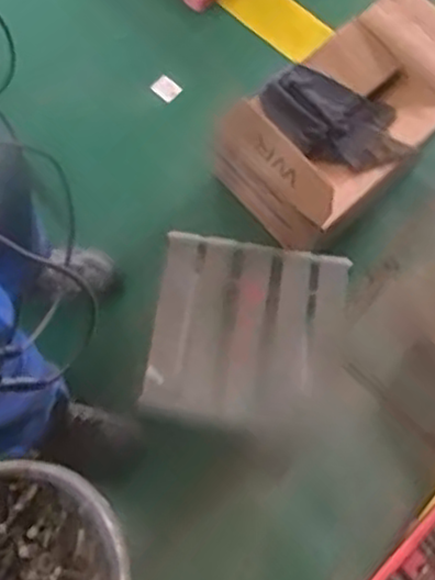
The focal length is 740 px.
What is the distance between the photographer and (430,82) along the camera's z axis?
4.332ft

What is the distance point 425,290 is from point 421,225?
0.14 m

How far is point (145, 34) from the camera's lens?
63.32 inches

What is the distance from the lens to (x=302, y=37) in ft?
5.04

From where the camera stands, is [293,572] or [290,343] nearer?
[290,343]

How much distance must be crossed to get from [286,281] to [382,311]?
0.34m

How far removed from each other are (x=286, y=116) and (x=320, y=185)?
20.7 centimetres

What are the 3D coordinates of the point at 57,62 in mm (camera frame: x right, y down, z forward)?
(-350, -497, 1560)

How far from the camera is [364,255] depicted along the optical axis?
147.2 centimetres

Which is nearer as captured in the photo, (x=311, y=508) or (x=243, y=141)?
(x=243, y=141)

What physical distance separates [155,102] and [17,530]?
834mm

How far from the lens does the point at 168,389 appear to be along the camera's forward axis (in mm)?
1138

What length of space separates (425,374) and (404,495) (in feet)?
0.68

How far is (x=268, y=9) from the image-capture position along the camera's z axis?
156.1 centimetres

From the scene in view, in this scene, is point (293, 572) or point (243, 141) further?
point (293, 572)

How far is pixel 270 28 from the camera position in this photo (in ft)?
5.13

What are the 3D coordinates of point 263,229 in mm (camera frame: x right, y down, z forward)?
(91, -126, 1485)

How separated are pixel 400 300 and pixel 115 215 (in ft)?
1.85

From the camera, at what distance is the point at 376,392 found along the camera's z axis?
4.727ft

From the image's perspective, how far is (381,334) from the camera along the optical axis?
144.1 cm

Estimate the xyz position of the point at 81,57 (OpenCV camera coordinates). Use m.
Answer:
(-0.301, -0.513, 1.578)
